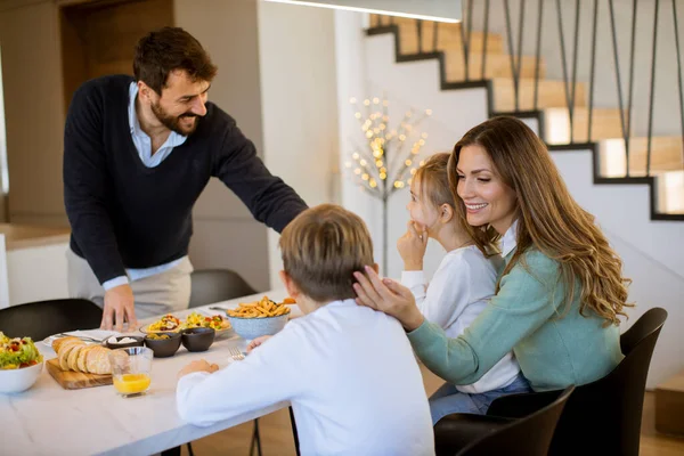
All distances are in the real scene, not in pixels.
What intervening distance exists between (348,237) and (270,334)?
720 mm

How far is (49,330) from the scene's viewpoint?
9.02ft

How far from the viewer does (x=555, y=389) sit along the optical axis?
202cm

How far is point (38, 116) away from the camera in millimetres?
6664

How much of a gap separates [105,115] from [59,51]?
4.02 meters

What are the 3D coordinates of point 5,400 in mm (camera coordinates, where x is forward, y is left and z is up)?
(1806, 730, -374)

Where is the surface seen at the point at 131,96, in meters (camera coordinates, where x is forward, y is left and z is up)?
(2.88, 0.73, 0.45)

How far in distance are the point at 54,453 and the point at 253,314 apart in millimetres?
803

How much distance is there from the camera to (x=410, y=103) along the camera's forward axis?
16.8ft

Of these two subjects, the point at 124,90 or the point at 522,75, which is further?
the point at 522,75

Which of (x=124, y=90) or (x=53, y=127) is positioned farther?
(x=53, y=127)

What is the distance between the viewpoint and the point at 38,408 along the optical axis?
175 centimetres

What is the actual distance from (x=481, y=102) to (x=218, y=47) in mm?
1750

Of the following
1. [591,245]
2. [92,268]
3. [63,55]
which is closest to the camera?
[591,245]

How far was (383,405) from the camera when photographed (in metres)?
1.58

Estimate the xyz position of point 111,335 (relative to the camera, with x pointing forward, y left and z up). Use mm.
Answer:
(2258, 626, -292)

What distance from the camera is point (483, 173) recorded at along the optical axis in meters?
2.05

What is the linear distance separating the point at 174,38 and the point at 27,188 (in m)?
4.70

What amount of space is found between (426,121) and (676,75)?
5.34ft

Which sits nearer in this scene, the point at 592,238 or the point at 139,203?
the point at 592,238

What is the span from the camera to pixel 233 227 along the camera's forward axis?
5477mm

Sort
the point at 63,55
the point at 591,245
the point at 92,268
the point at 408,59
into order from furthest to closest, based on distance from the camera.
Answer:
the point at 63,55, the point at 408,59, the point at 92,268, the point at 591,245

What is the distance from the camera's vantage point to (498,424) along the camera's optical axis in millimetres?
1882
